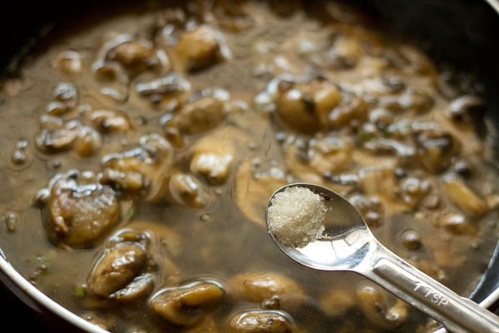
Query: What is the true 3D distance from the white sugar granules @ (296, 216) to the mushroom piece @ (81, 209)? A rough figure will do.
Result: Somewhere around 9 centimeters.
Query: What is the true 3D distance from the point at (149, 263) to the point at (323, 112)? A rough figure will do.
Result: Somewhere around 11 centimeters.
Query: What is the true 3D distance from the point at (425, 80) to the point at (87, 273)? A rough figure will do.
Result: Somewhere around 20 centimeters.
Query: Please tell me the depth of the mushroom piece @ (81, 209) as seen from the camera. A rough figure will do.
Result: Close to 39 centimeters.
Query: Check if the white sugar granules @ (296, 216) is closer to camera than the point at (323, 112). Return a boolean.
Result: True
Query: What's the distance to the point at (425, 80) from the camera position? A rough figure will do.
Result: The depth is 47 centimeters.
